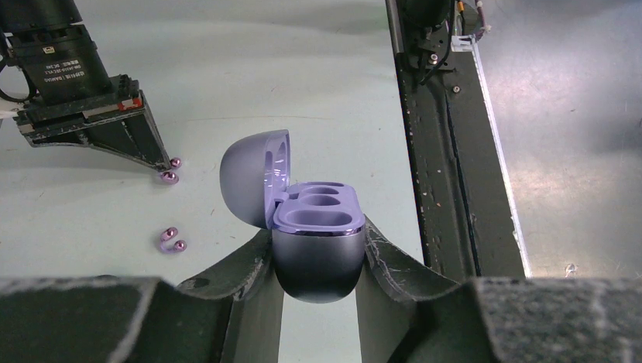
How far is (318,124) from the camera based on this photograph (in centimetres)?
43.1

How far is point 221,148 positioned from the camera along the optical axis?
40.5 centimetres

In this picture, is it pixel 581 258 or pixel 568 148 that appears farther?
pixel 568 148

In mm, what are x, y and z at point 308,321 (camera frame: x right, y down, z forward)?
(-13, 149, 354)

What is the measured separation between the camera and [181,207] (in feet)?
1.24

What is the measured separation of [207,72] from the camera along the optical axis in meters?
0.44

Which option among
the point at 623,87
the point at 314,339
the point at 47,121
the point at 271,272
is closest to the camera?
the point at 271,272

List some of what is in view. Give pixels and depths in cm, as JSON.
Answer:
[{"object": "lilac charging case", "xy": [317, 250], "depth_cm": 8.9}]

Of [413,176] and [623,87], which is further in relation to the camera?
[623,87]

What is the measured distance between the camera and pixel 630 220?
0.43 metres

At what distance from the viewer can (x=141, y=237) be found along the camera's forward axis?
14.26 inches

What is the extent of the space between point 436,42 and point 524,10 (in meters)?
0.20

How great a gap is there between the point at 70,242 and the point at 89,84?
0.559 ft

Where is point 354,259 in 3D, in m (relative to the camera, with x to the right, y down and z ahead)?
(0.009, 0.022, 0.093)

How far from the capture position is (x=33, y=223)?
13.94 inches

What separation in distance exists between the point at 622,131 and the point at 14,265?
30.94 inches

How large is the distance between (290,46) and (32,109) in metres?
0.30

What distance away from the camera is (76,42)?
0.28 meters
